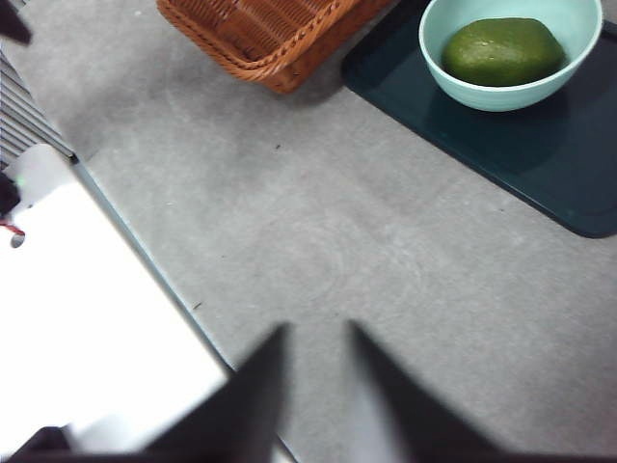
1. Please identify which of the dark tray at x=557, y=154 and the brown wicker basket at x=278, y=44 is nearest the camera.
The closer one is the dark tray.
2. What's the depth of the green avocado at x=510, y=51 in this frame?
Maybe 31 cm.
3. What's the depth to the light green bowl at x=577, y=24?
31 cm or so.
